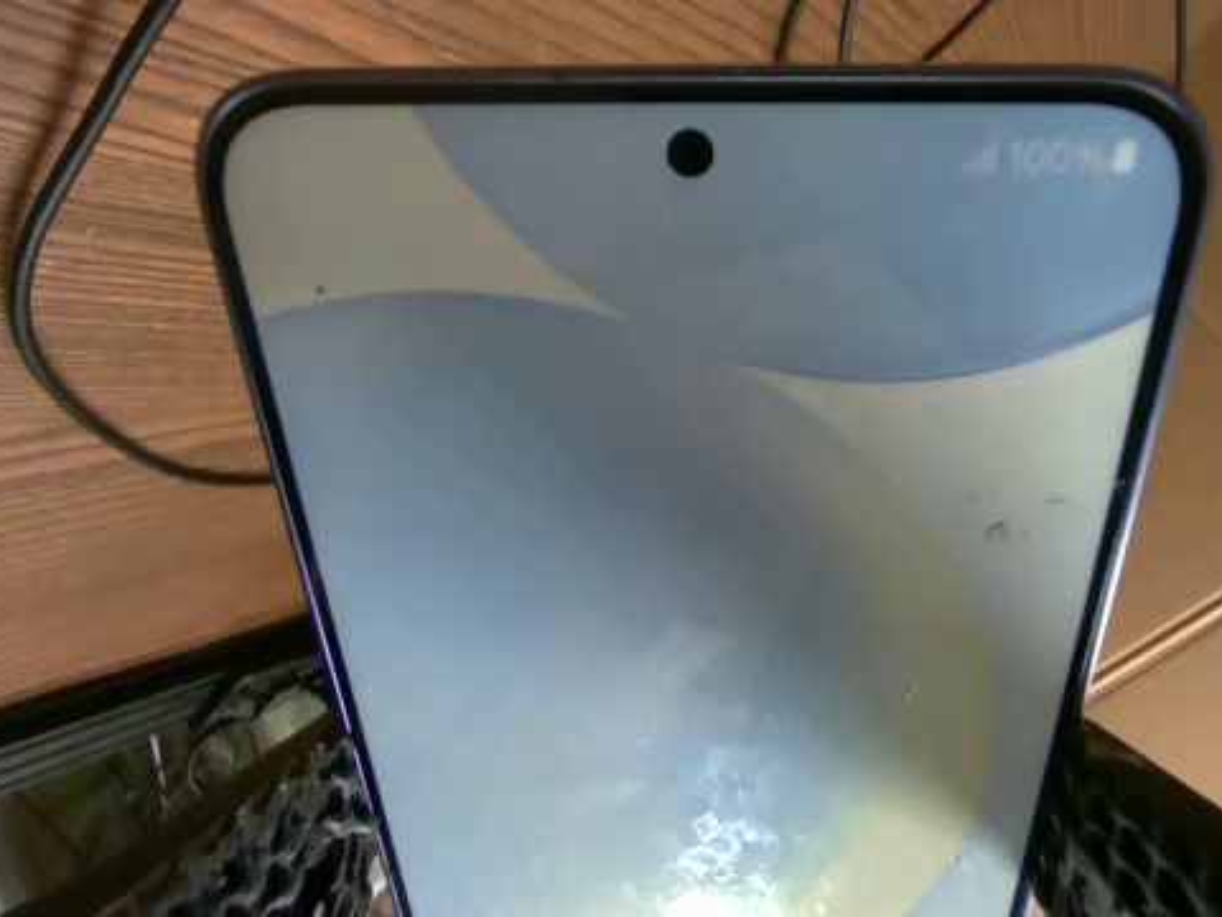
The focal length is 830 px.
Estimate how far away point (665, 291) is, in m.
0.065
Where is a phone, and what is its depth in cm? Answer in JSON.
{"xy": [709, 334], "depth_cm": 6.6}
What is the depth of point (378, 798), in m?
0.089
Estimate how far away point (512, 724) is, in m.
0.085
